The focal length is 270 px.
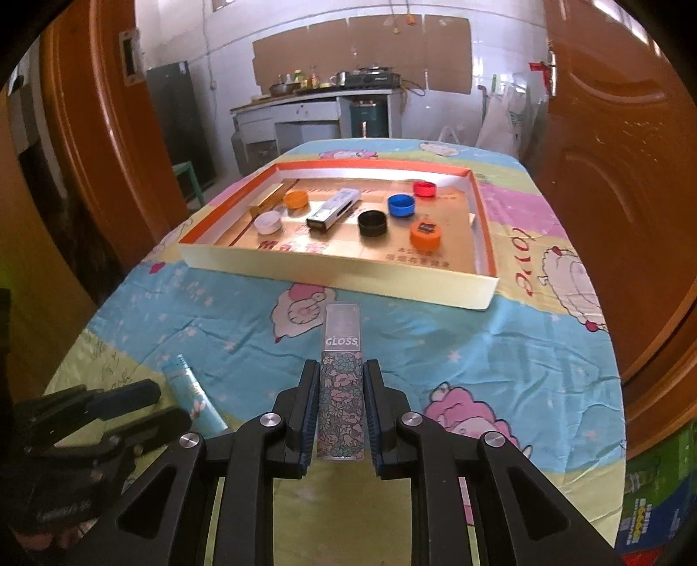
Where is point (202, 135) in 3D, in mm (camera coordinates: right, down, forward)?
(-1483, -1703, 2152)

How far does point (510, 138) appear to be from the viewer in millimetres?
976

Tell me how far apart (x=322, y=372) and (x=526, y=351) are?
142 millimetres

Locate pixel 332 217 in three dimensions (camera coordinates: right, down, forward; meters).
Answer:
(-0.012, -0.083, 0.269)

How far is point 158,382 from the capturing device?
0.545 ft

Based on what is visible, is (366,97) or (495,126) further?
(366,97)

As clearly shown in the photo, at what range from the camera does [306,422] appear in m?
0.081

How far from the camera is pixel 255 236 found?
0.938 feet

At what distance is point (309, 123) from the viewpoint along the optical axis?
5.756ft

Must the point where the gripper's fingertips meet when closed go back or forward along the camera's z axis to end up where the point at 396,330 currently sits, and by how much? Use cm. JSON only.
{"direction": "forward", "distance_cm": 5.0}

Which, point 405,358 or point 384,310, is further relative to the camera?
point 384,310

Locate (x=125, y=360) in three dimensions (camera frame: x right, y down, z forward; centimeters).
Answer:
(-19.8, 5.7, 18.0)

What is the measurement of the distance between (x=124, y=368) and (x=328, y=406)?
0.661 ft

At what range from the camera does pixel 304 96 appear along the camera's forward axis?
1.340 metres

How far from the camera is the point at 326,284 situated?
215mm

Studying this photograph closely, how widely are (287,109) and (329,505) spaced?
1.957 m

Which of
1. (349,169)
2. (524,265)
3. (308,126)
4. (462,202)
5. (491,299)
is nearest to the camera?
(491,299)

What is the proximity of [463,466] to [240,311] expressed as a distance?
19.4cm

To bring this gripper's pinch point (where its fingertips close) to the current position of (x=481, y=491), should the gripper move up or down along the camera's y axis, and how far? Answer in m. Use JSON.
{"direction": "down", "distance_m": 0.019}

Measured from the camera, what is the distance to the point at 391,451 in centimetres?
7.2

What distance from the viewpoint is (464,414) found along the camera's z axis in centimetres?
13.3

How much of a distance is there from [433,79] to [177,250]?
2.060 m

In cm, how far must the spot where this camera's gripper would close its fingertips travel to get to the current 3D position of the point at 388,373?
4.0

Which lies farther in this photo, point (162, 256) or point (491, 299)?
point (162, 256)

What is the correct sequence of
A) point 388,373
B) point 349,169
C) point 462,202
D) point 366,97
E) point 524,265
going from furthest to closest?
point 366,97, point 349,169, point 462,202, point 524,265, point 388,373

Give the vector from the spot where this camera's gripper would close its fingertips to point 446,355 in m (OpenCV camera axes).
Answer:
(0.064, 0.000, 0.032)

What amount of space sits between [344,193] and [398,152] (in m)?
0.263
